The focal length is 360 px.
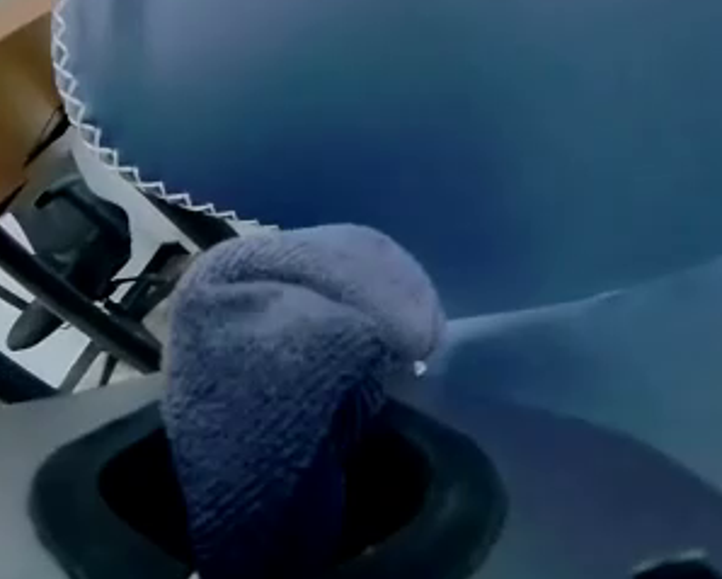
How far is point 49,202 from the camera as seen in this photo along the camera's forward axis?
33.92 inches

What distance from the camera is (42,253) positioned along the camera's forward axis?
1.029 m

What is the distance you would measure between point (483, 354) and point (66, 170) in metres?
1.348

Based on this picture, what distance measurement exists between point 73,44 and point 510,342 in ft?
0.818

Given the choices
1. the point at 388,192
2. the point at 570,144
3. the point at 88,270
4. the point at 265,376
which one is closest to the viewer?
the point at 265,376

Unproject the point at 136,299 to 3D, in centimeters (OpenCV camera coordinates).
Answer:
(-92.1, 8.8, 139.2)

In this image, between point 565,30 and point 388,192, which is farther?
point 388,192

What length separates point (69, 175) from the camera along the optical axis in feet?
3.104

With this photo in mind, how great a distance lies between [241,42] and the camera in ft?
0.359

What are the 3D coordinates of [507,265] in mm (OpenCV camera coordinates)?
(75, -10, 192)

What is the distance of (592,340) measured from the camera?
18.2 centimetres

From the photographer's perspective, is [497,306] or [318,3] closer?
[318,3]

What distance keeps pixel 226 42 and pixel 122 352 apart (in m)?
0.946

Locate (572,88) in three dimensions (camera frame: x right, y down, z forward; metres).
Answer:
(0.082, -0.067, 0.117)

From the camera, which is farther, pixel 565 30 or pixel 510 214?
pixel 510 214

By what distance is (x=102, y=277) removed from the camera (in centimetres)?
112.5

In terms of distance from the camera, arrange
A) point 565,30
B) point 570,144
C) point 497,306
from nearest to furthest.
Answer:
1. point 565,30
2. point 570,144
3. point 497,306

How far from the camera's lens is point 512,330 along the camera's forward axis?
210 mm

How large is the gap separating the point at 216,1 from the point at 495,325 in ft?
0.701

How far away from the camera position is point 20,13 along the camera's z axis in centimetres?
11.0

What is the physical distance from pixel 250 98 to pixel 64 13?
0.084 meters

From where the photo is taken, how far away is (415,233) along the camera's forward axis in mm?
180
